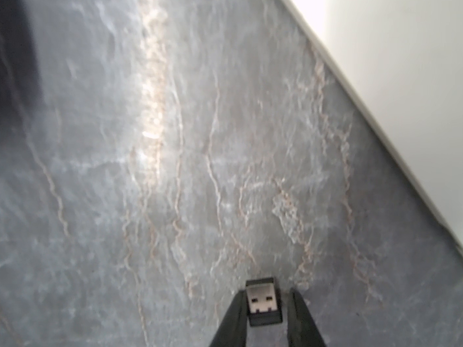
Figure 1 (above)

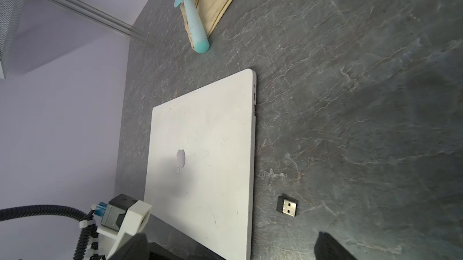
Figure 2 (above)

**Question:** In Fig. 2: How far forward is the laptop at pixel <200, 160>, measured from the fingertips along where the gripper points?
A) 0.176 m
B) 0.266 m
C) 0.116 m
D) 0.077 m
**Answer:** A

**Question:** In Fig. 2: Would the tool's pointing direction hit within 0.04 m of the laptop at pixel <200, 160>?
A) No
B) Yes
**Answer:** A

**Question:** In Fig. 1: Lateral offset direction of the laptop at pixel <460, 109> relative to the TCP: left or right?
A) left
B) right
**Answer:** B

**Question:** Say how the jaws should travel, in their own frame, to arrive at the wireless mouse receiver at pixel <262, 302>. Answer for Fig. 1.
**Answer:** 0.001 m to the left, 0.007 m up, 0.003 m back

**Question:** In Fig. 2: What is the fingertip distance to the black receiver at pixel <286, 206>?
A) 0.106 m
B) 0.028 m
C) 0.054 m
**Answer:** A

